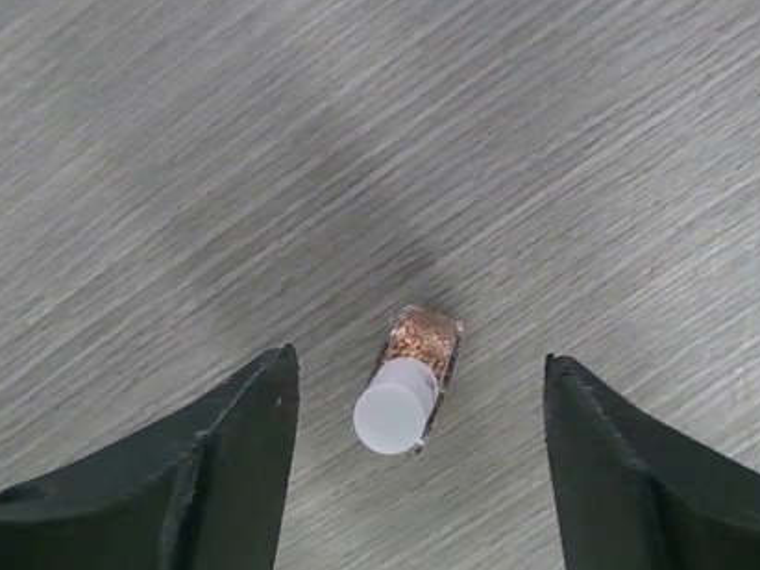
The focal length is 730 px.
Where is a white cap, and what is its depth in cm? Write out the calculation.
Pixel: (394, 409)
Endpoints: (367, 391), (428, 421)
Apparent size = √((428 − 367)² + (421 − 391)²) = 68 px
Real size ≈ 1.4 cm
Distance from the camera = focal length × real size / apparent size = 730 × 1.4 / 68 = 15.0 cm
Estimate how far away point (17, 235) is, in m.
0.22
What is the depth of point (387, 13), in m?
0.21
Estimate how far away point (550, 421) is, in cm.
14.2
